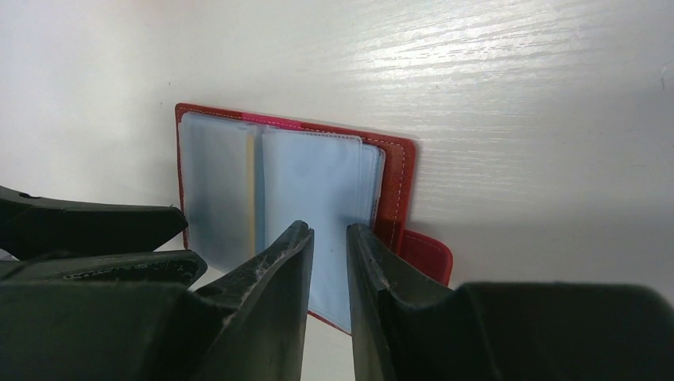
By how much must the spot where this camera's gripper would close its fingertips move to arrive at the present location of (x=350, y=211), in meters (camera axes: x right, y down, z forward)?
(0.010, -0.008, 0.012)

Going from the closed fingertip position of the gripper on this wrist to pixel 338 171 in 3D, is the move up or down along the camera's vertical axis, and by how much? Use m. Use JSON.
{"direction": "up", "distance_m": 0.026}

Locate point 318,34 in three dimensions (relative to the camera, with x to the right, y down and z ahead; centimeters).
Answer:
(-0.7, -7.2, 16.0)

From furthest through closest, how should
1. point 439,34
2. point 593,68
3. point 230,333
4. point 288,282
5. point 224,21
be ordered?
point 224,21, point 439,34, point 593,68, point 288,282, point 230,333

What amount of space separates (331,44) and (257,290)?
123mm

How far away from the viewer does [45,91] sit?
1.073 feet

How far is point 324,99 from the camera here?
0.17 meters

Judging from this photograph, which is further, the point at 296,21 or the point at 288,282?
the point at 296,21

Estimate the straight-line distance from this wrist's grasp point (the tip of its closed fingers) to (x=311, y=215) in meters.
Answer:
0.03

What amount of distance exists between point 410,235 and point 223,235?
0.12 m

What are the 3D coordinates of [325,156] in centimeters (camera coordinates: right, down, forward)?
(-0.4, -1.5, 16.3)

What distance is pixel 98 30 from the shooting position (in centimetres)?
25.5

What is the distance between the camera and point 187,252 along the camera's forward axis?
0.571 ft

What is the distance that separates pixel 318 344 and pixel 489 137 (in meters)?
0.15

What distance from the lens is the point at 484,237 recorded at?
0.14m

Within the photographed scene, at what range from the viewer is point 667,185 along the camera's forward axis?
0.350ft

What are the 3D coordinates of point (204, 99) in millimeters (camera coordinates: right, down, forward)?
(-80, -55, 211)

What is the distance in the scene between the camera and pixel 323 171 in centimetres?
16.5

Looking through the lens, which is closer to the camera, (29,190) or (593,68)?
(593,68)

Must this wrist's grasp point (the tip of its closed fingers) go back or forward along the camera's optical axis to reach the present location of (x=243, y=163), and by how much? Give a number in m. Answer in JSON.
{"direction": "forward", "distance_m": 0.041}

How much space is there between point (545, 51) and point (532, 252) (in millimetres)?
73

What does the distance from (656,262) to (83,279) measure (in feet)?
0.71

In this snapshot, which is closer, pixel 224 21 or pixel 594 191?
pixel 594 191

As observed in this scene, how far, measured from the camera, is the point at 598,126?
112 mm

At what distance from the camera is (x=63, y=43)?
0.29 metres

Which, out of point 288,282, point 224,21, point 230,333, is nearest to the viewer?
point 230,333

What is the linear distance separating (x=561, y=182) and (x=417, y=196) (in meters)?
0.05
